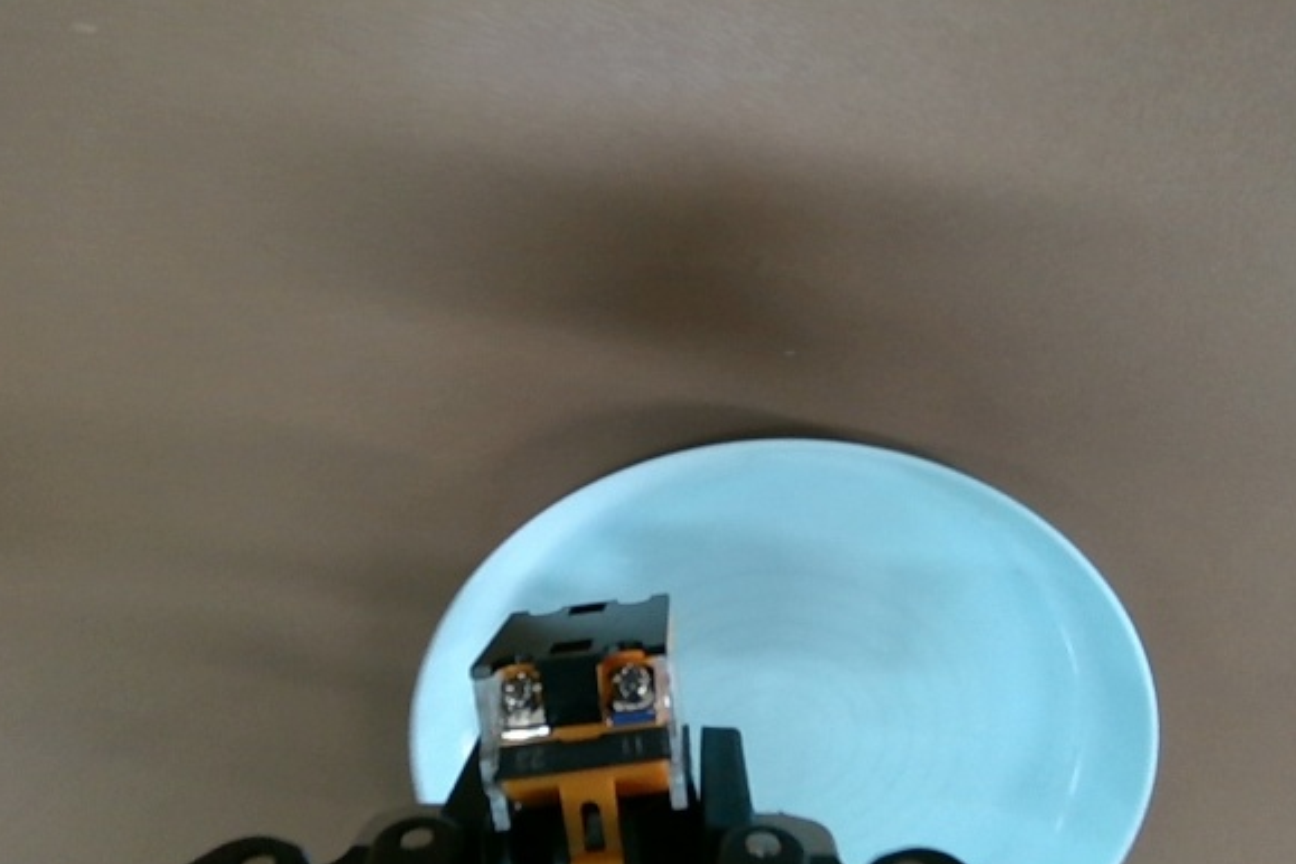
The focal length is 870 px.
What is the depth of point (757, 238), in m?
0.183
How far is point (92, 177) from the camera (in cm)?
18.3
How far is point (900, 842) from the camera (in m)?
0.236
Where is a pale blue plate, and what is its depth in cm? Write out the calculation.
Position in the image: (930, 677)
Edge pixels: (467, 586), (1155, 727)
Apparent size = √((1155 - 467)² + (727 - 586)²) = 702 px
Real size ≈ 16.6 cm
Distance from the camera = focal length · real size / apparent size = 870 · 16.6 / 702 = 20.6 cm
